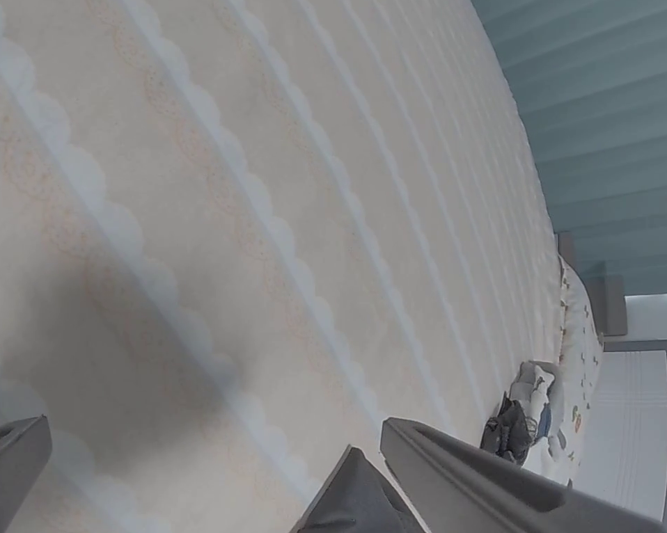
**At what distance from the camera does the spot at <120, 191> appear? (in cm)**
13

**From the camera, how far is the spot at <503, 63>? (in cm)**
125

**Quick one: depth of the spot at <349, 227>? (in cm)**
26

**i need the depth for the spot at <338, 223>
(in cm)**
25

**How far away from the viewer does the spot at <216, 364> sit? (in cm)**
16

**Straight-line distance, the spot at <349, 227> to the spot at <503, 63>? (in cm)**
139

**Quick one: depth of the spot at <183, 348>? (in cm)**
15

